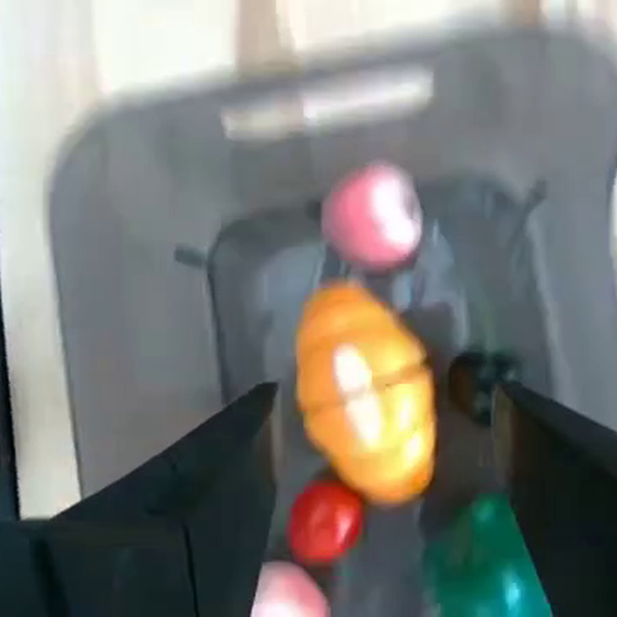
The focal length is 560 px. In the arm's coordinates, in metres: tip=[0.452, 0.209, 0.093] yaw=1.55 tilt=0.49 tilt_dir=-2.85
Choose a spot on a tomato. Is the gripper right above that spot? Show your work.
Tomato: pixel (328, 508)
Going straight down, the gripper lands at: (410, 389)
Error right in the image ≈ -0.026 m
Error up in the image ≈ -0.039 m
Image right, in the arm's axes = (cos(yaw), sin(yaw)) = (cos(1.55), sin(1.55)) = (0.021, 1.000)
Image up, in the arm's axes = (-sin(yaw), cos(yaw)) = (-1.000, 0.021)
Move = error right × image right + error up × image up = -0.026 × (0.021, 1.000) + (-0.039) × (-1.000, 0.021) = (0.038, -0.027) m
Target = tip + move = (0.452, 0.209) + (0.038, -0.027) = (0.490, 0.182) m
Distance to move = √(0.038² + (-0.027)²) = 0.047 m
Lined up (within 0.02 m)? 0.047 ≥ 0.02, so no
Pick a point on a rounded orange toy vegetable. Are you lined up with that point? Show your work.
Rounded orange toy vegetable: pixel (362, 374)
Going straight down, the gripper lands at: (410, 389)
Error right in the image ≈ -0.013 m
Error up in the image ≈ 0.005 m
Image right, in the arm's axes = (cos(yaw), sin(yaw)) = (cos(1.55), sin(1.55)) = (0.021, 1.000)
Image up, in the arm's axes = (-sin(yaw), cos(yaw)) = (-1.000, 0.021)
Move = error right × image right + error up × image up = -0.013 × (0.021, 1.000) + 0.005 × (-1.000, 0.021) = (-0.005, -0.013) m
Target = tip + move = (0.452, 0.209) + (-0.005, -0.013) = (0.447, 0.196) m
Distance to move = √((-0.005)² + (-0.013)²) = 0.014 m
Lined up (within 0.02 m)? 0.014 < 0.02, so yes
